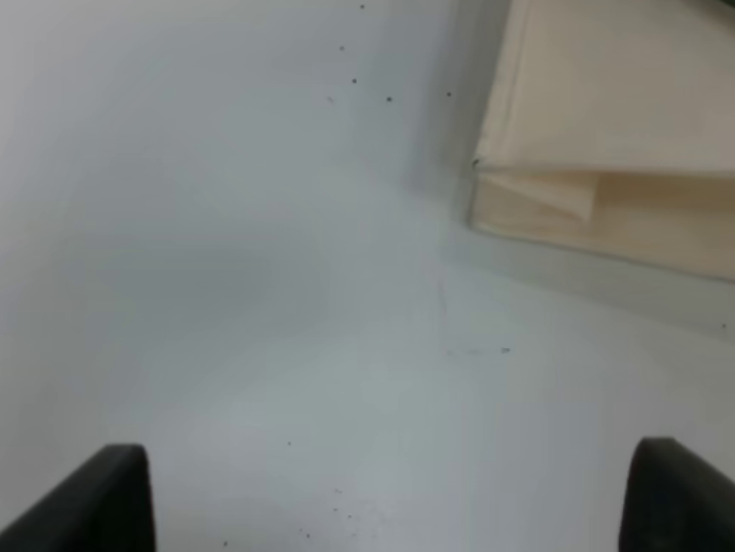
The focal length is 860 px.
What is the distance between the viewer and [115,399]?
1.204 feet

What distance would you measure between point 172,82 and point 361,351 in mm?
165

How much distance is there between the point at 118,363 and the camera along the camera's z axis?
1.218ft

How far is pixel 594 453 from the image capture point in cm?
36.2

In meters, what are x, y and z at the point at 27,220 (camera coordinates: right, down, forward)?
(-0.154, -0.025, 0.390)

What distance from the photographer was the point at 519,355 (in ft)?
1.20

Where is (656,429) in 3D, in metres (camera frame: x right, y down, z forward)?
(0.122, 0.065, 0.367)

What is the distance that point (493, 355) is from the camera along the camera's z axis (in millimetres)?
367

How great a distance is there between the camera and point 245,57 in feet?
1.39

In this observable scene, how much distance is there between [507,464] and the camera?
360mm

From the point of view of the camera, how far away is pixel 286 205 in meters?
0.39

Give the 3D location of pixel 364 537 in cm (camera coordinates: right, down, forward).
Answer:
(-0.1, 10.7, 35.1)

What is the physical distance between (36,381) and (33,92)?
5.47 inches

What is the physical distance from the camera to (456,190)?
1.303 ft

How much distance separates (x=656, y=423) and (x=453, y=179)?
5.47 inches

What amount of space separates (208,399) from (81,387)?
0.06 metres

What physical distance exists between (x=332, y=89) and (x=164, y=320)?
138 millimetres

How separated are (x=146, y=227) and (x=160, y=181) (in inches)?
0.93
